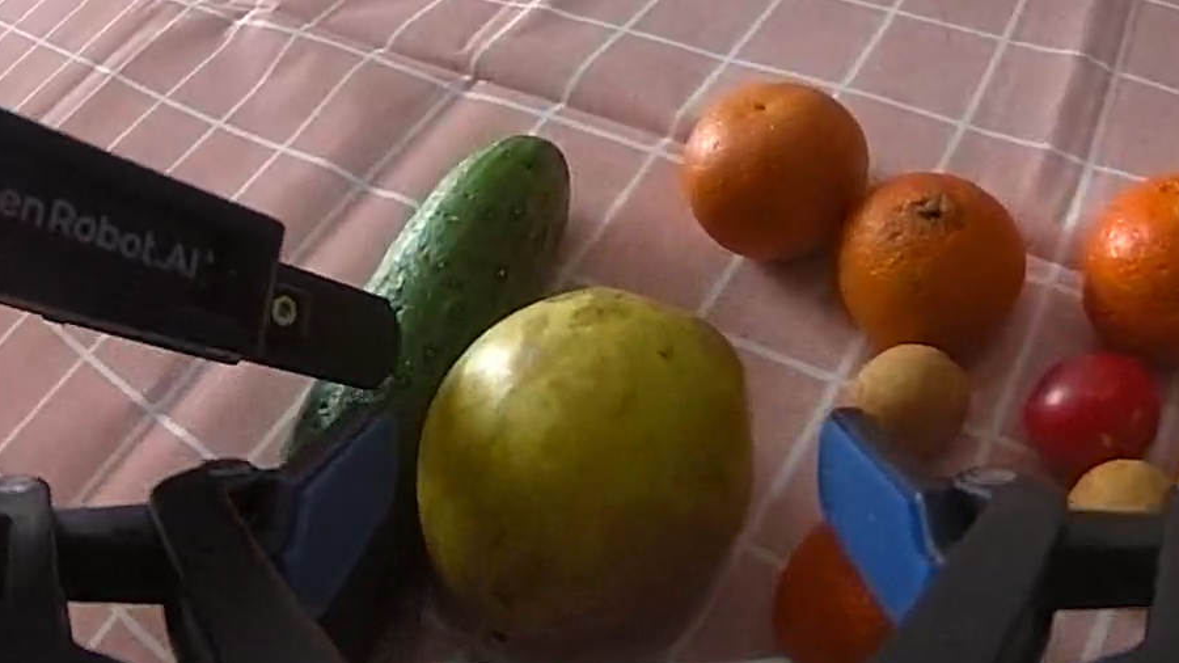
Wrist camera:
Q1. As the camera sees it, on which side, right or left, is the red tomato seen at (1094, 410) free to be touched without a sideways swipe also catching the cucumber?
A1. right

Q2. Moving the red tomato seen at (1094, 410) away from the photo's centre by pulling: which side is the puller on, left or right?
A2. right

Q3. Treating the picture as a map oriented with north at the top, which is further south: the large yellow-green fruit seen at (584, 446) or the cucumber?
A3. the large yellow-green fruit

